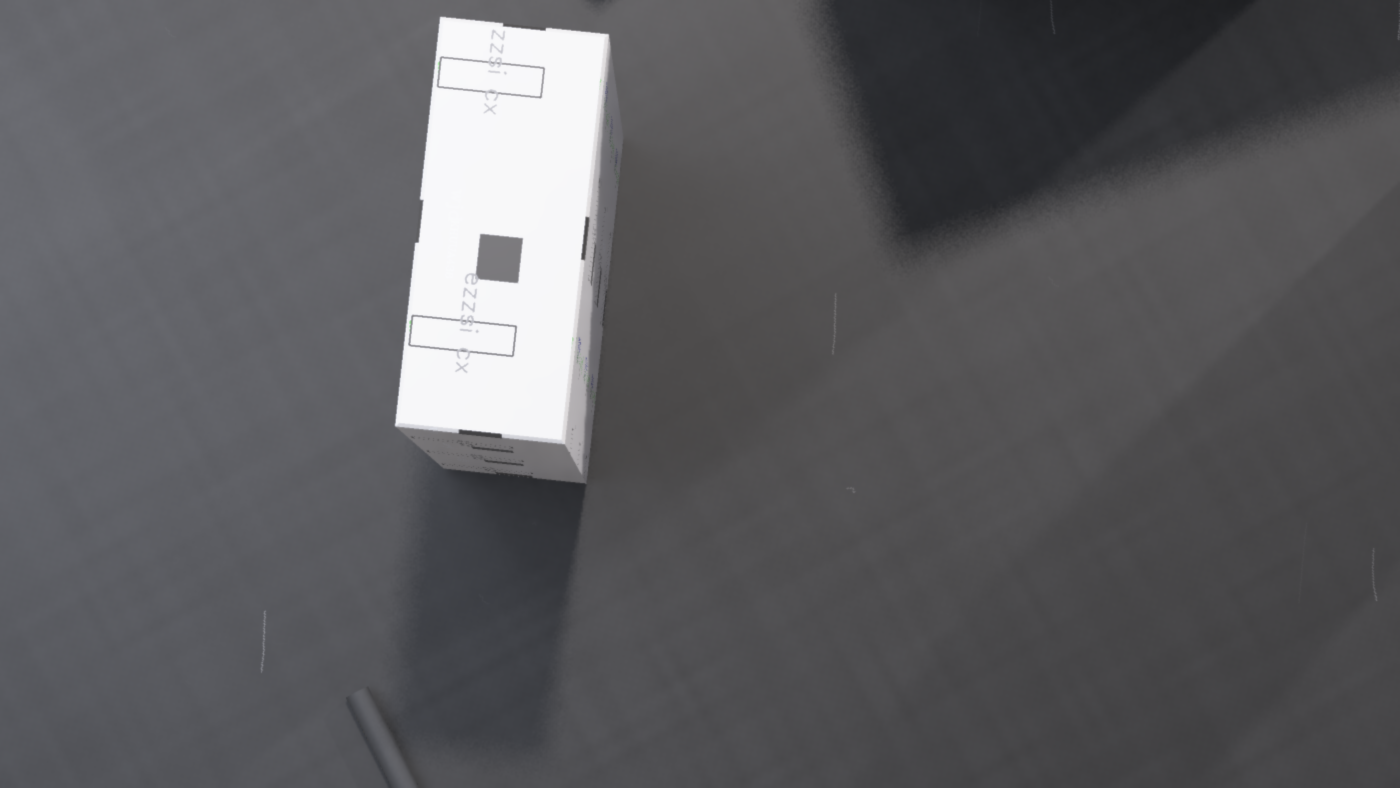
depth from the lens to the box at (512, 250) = 35.4 inches
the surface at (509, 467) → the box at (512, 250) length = 5.3 inches
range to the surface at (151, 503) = 42.0 inches
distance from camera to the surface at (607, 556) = 41.9 inches
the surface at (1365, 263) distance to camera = 42.1 inches
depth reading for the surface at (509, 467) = 40.4 inches
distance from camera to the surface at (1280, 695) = 41.8 inches
